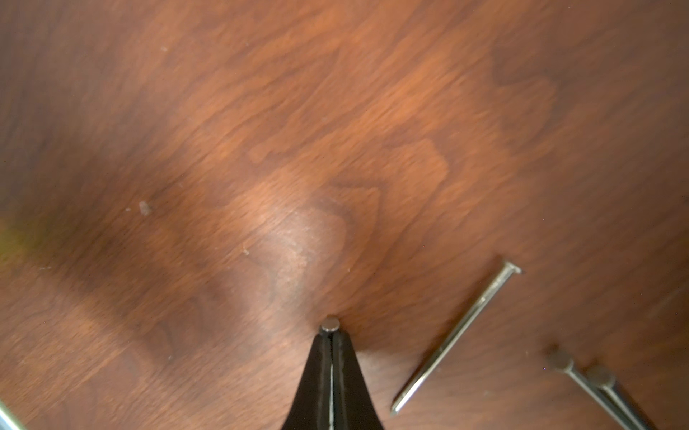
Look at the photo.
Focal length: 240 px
- the desktop at 261,130 distance from viewpoint: 8 cm
- camera proximity the point at 360,402 vs the point at 263,415: The point at 360,402
- sensor-to-point at 364,51 distance: 7 cm
- closer: the point at 300,118 or the point at 136,262: The point at 300,118
- point-to-point distance the desktop at 261,130–the point at 263,415: 11 cm
- direct distance the point at 380,337–the point at 300,118: 8 cm
